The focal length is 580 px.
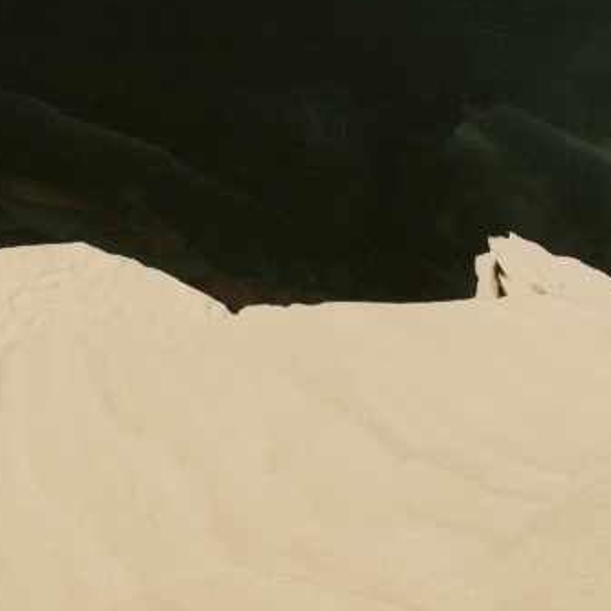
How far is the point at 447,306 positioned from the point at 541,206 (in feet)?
79.5

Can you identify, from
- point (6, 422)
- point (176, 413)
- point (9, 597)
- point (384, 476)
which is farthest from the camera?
point (6, 422)

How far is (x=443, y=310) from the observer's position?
28.6ft

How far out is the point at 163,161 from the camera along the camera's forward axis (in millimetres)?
27516

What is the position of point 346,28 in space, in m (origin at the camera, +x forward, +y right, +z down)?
(25.65, 1.89, -12.99)

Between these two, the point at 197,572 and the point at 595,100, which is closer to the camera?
the point at 197,572

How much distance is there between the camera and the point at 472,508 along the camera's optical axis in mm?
4648

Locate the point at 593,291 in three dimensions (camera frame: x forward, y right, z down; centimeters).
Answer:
(985, 482, -28)

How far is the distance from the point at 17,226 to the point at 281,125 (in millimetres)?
12254

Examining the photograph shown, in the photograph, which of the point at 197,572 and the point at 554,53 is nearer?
the point at 197,572

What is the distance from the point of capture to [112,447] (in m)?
6.85

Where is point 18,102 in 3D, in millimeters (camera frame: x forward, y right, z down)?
(23783, -12386, -8831)

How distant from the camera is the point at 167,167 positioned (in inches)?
1088

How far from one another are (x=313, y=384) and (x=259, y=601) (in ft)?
12.9

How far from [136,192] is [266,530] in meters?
24.3

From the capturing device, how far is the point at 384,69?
2783 cm

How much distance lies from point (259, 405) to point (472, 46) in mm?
28284

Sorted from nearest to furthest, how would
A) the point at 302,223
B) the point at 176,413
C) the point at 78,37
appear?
1. the point at 176,413
2. the point at 78,37
3. the point at 302,223

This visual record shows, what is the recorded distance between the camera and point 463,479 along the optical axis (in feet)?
16.4

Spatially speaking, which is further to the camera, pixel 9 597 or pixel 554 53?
pixel 554 53

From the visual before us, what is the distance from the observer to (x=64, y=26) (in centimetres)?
2041

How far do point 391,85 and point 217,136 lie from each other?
389 inches

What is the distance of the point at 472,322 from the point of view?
8.18 m
